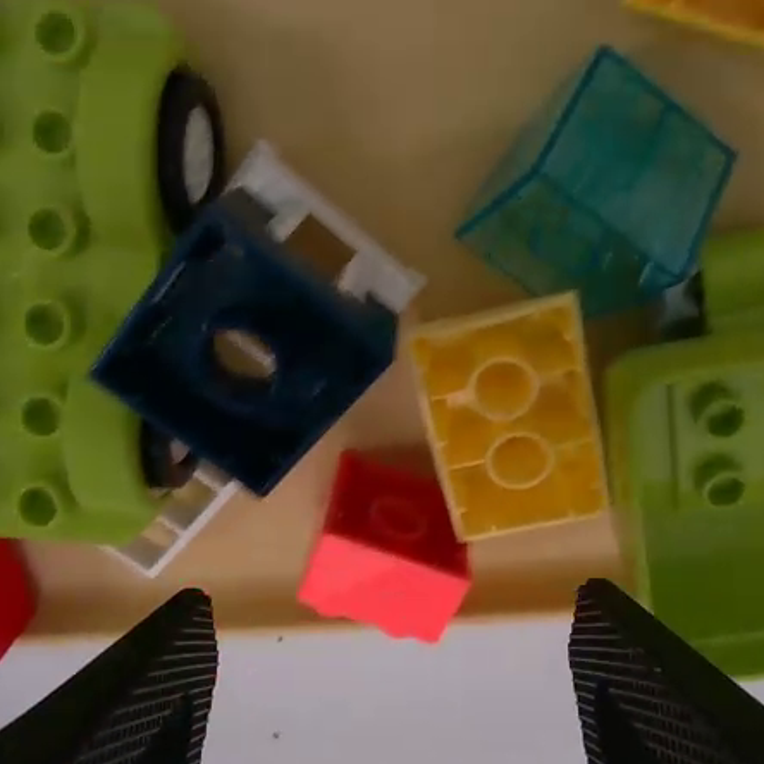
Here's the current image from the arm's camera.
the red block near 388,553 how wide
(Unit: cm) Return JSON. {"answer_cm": 3.2}
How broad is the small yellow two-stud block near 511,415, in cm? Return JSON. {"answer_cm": 3.2}
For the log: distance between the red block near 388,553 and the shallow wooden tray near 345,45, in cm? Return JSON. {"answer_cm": 9.8}
